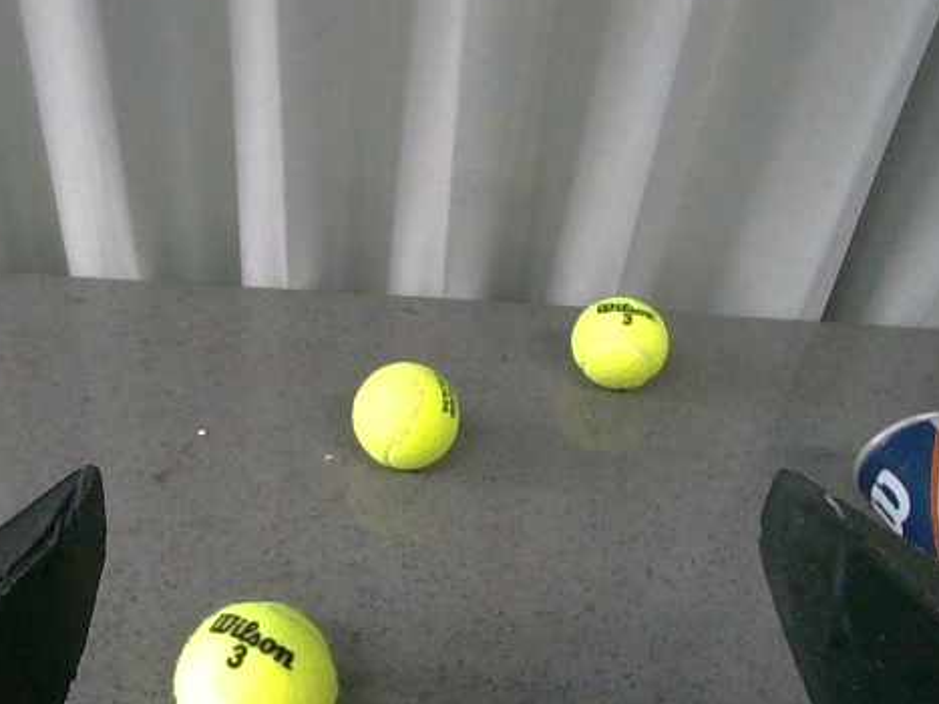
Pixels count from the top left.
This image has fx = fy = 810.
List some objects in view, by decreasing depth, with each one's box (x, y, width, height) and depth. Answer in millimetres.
- yellow tennis ball: [571, 296, 99, 94], 575 mm
- yellow tennis ball: [352, 362, 108, 109], 479 mm

